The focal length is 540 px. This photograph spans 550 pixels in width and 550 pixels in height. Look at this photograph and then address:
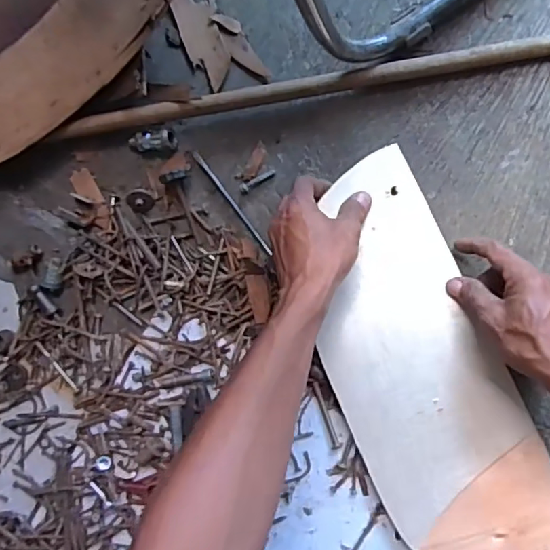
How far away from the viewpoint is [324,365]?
52.0cm

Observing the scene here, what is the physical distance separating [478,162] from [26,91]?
46.3 cm

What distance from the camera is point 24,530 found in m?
0.599

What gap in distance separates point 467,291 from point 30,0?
0.554 m

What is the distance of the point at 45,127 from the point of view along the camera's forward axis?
56.5cm

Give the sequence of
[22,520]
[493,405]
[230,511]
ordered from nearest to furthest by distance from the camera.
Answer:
[230,511]
[493,405]
[22,520]

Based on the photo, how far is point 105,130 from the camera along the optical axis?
566 mm

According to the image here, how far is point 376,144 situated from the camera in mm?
522

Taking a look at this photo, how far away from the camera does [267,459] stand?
37.0 centimetres

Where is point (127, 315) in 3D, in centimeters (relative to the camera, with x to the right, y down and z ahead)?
(-14.8, 4.0, 57.6)

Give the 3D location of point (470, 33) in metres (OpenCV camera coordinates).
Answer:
(0.190, -0.234, 0.494)

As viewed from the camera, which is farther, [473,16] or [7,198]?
[7,198]

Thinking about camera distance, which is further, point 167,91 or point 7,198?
point 7,198

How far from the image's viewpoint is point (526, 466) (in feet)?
1.557

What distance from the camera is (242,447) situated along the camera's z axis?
1.188 ft

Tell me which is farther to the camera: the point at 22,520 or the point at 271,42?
the point at 22,520

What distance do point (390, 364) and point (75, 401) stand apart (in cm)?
32.8

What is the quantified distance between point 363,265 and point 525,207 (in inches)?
6.49

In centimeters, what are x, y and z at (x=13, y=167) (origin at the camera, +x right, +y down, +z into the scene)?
(-27.5, -11.6, 60.6)

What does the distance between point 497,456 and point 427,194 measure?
253 millimetres

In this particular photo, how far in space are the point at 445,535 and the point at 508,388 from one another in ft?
0.491

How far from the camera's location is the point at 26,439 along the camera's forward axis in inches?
23.78

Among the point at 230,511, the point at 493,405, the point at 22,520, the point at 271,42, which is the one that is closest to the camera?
the point at 230,511
